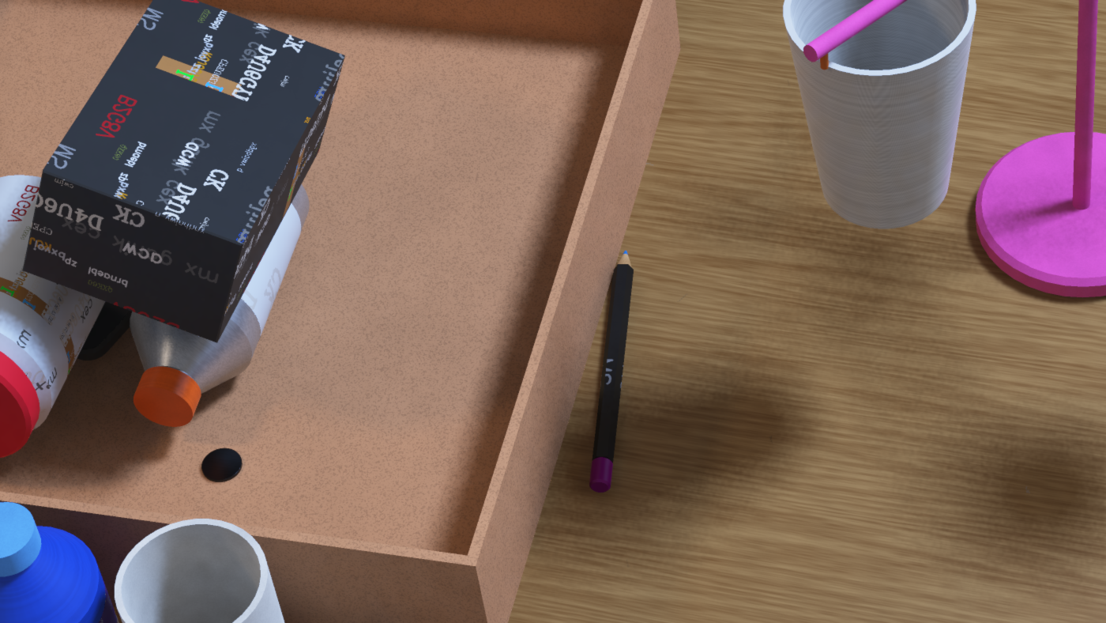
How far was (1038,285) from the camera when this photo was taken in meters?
1.520

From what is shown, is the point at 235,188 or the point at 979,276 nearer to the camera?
the point at 235,188

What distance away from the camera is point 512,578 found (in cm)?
142.9

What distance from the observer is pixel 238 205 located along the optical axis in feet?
4.669

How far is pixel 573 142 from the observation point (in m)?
1.621

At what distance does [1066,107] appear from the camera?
1.605 metres

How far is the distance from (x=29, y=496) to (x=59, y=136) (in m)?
0.310

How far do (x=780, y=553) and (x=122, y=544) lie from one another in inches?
11.94

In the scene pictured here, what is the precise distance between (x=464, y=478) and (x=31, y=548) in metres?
0.245

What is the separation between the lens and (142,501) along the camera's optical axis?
1.496 metres

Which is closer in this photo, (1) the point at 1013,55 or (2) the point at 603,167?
(2) the point at 603,167

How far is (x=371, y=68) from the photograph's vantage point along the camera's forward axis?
5.490ft

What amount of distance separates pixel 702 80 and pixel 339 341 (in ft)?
0.824

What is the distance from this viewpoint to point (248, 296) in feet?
4.960

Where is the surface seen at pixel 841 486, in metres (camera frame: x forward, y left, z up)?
(1.461, -0.136, -0.082)

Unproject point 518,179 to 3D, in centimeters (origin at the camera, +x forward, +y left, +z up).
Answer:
(160.9, 1.8, 6.9)

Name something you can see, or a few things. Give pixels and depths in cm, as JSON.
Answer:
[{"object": "coin", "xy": [221, 465], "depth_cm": 150.3}, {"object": "cup", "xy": [884, 114], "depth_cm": 130.8}]

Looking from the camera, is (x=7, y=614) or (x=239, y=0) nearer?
(x=7, y=614)
